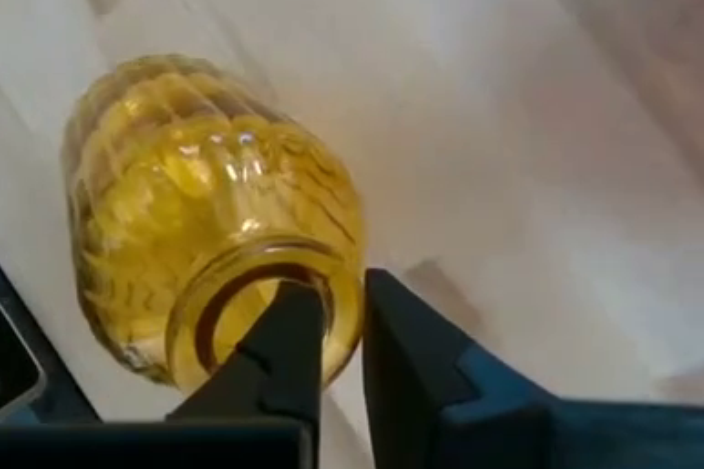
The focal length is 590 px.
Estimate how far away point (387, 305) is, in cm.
9.0
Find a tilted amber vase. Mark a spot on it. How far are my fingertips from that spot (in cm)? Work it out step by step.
Where the fingertips would meet: at (340, 299), depth ~ 10.9 cm
Tilted amber vase: at (207, 241), depth ~ 10.0 cm
Ahead = object depth - fingertip depth = 10.0 - 10.9 = -0.9 cm
Right of the fingertips ~ -2.3 cm
Down from the fingertips ~ -1.1 cm
Distance = sqrt(ahead**2 + right**2 + down**2) = sqrt((-0.9)**2 + (-2.3)**2 + (-1.1)**2) = 2.7 cm
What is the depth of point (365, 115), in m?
0.181
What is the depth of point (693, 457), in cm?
3.5
